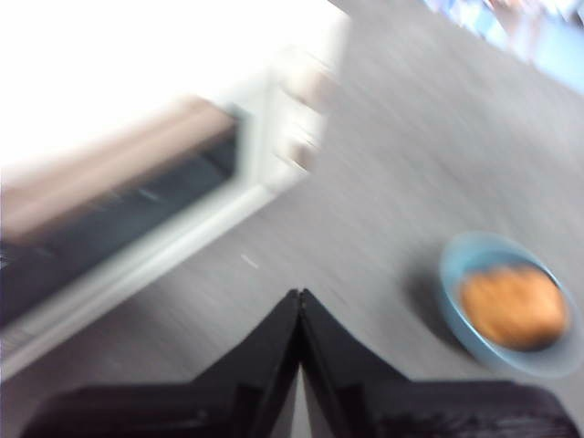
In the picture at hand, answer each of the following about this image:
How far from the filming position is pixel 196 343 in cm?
36.1

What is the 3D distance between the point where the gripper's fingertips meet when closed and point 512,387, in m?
0.073

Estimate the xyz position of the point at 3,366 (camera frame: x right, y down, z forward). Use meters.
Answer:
(-0.202, 0.100, 0.282)

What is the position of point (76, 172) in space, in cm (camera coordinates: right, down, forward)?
(-11.3, -2.4, 21.1)

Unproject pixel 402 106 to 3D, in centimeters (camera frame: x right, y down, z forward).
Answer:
(15.6, -17.0, 62.3)

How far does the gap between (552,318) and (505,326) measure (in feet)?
0.144

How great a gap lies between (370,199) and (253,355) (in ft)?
1.400

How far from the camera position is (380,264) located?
44.7cm

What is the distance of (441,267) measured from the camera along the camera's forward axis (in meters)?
0.460

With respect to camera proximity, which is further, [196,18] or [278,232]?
[278,232]

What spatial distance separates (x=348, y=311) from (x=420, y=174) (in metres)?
0.231

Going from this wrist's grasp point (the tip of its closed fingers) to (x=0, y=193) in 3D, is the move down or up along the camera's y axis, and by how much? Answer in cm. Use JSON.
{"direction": "up", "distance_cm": 4.1}

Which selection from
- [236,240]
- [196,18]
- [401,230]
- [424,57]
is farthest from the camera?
[424,57]

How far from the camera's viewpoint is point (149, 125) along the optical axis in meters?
0.236

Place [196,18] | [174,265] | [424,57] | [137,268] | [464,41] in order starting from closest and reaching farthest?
[196,18] < [137,268] < [174,265] < [424,57] < [464,41]

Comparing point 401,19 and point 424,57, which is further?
point 401,19

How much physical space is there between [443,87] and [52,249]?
23.93 inches

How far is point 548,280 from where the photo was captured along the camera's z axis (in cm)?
40.2

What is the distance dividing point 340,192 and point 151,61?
28.8 centimetres

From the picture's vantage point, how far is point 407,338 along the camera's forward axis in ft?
1.316

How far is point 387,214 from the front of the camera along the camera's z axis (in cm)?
49.2

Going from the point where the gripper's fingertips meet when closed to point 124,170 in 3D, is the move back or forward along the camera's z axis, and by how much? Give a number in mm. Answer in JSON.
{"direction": "forward", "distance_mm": 96}

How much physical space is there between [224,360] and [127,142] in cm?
17.6

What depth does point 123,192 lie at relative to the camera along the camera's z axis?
0.217 meters

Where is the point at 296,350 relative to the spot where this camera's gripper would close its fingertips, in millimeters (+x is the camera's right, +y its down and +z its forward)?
(-2, 6, -12)

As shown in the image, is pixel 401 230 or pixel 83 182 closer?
pixel 83 182

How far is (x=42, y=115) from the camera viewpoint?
8.42 inches
